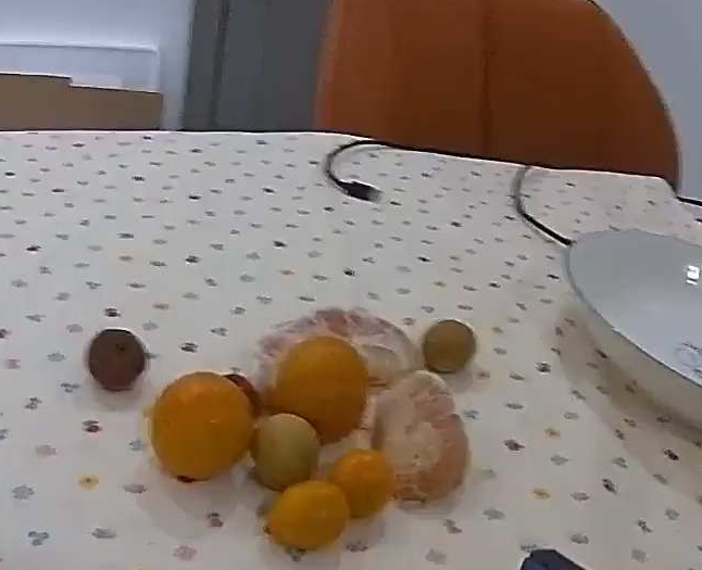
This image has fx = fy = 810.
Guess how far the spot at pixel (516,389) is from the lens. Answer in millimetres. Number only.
380
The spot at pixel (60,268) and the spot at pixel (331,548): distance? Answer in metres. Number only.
0.222
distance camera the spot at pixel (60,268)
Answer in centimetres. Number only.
40.4
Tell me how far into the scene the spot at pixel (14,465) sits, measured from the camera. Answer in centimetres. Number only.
27.3
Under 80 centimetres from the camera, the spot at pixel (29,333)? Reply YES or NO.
YES
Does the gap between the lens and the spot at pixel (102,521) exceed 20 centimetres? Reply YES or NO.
YES
